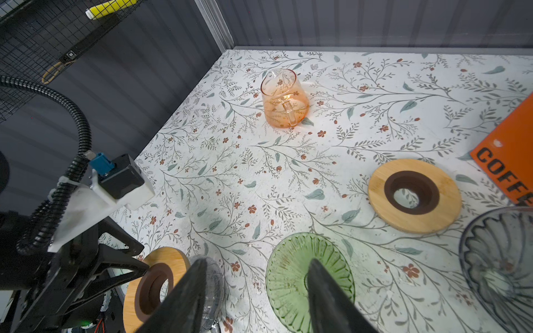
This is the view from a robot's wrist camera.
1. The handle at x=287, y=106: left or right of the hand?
Right
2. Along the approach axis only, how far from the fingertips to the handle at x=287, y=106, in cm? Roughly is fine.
31cm
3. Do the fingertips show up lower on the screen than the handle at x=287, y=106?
Yes
